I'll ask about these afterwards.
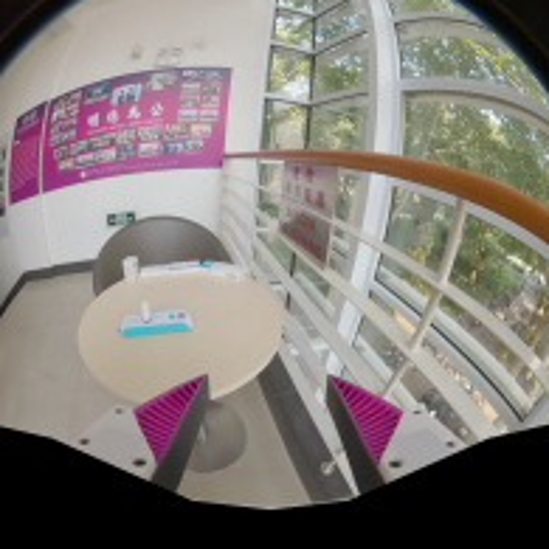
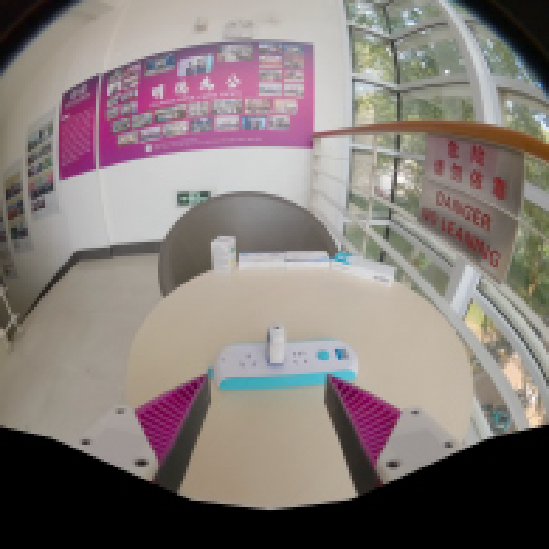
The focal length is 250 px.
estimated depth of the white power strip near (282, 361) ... 0.30m
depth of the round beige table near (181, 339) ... 0.37m
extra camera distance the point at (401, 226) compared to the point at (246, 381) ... 2.11m
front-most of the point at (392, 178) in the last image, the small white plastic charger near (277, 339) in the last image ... the small white plastic charger near (277, 339) in the last image
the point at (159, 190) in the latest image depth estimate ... 2.19m
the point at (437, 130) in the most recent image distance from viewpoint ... 0.49m
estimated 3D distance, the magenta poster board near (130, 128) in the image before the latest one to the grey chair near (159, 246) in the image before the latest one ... 1.61m
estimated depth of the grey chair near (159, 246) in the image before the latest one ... 1.35m
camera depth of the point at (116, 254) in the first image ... 1.21m
